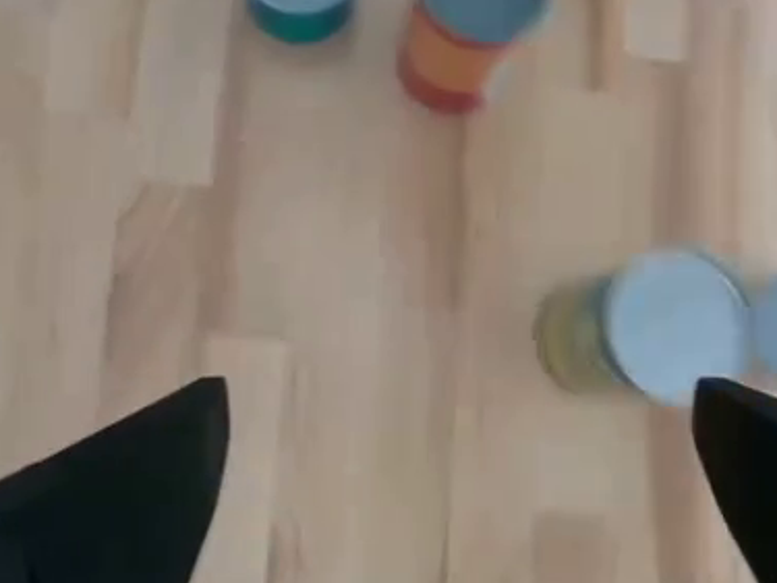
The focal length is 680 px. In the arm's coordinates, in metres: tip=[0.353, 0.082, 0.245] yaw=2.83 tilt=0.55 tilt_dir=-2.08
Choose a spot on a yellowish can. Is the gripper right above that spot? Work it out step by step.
Yellowish can: pixel (628, 330)
Going straight down, the gripper lands at: (369, 406)
Error right in the image ≈ 0.103 m
Error up in the image ≈ 0.032 m
Image right, in the arm's axes = (cos(yaw), sin(yaw)) = (cos(2.83), sin(2.83)) = (-0.952, 0.307)
Image up, in the arm's axes = (-sin(yaw), cos(yaw)) = (-0.307, -0.952)
Move = error right · image right + error up · image up = 0.103 · (-0.952, 0.307) + 0.032 · (-0.307, -0.952) = (-0.108, 0.001) m
New position = tip + move = (0.353, 0.082) + (-0.108, 0.001) = (0.245, 0.083) m
Length of the move = √((-0.108)² + 0.001²) = 0.108 m
Lined up (within 0.02 m)? 0.108 ≥ 0.02, so no
